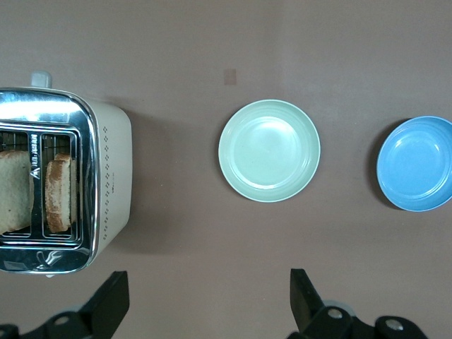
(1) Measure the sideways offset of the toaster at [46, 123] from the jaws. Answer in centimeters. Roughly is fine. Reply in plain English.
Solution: 22 centimeters to the left to line up with the toaster.
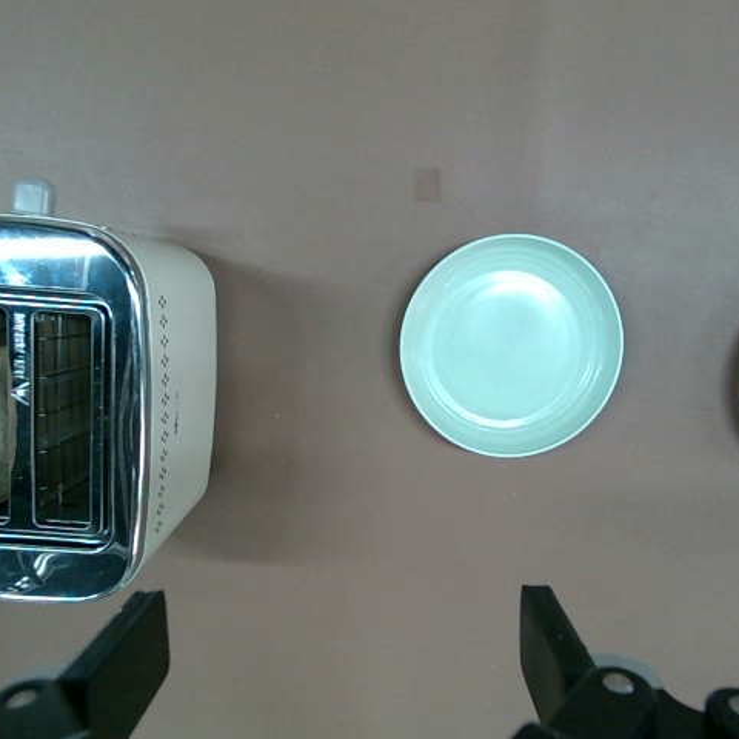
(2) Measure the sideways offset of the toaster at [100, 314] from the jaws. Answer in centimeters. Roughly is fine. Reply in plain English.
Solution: 16 centimeters to the left to line up with the toaster.
